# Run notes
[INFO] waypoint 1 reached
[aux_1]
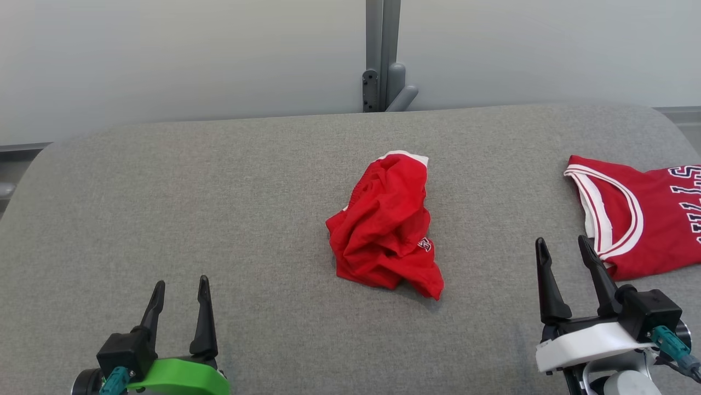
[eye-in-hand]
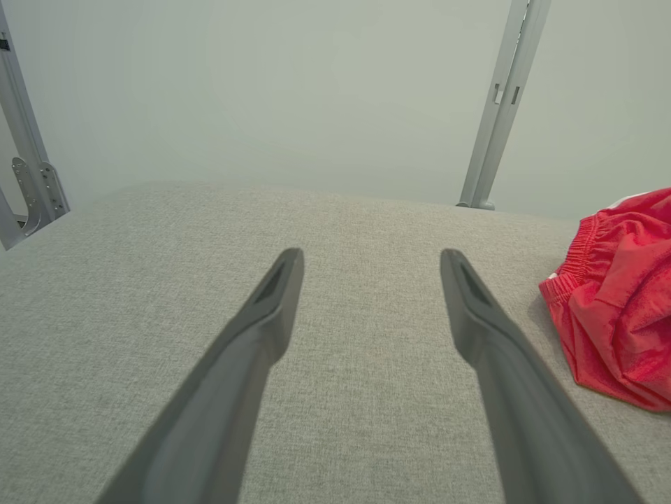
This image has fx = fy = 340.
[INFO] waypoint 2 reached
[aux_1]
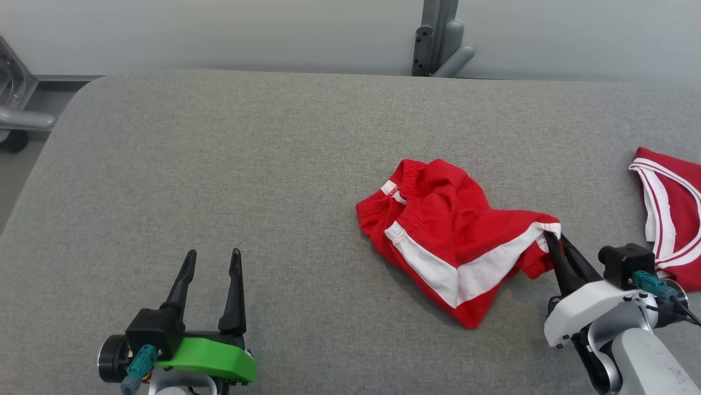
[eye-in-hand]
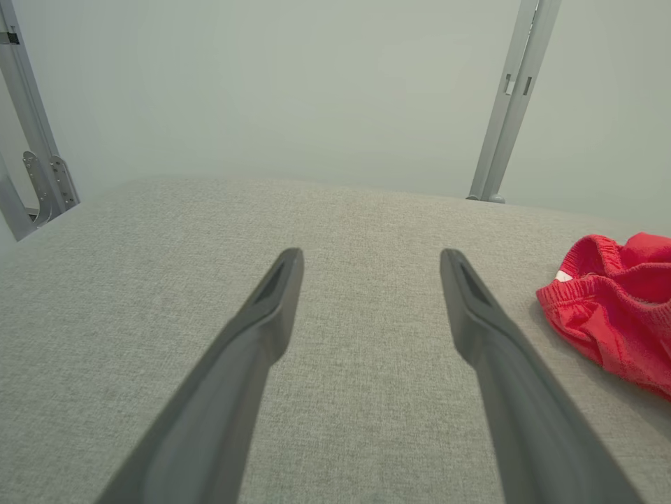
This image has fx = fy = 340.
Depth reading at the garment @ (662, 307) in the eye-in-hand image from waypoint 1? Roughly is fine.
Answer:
19 cm or so.
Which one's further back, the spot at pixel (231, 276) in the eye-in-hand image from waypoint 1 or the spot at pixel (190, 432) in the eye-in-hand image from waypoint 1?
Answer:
The spot at pixel (231, 276) in the eye-in-hand image from waypoint 1 is the more distant one.
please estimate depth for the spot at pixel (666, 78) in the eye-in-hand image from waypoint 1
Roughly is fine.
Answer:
It's roughly 61 cm from the lens.
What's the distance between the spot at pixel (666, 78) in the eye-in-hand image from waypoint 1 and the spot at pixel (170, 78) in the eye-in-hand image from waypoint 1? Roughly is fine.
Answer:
102 cm
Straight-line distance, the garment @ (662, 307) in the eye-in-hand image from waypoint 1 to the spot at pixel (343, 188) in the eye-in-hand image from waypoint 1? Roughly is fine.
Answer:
About 66 cm apart.
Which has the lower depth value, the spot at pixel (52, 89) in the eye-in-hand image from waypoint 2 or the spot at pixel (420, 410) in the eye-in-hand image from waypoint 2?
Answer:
The nearer one is the spot at pixel (420, 410) in the eye-in-hand image from waypoint 2.
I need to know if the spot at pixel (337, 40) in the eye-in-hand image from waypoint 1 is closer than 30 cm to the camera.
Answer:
nope
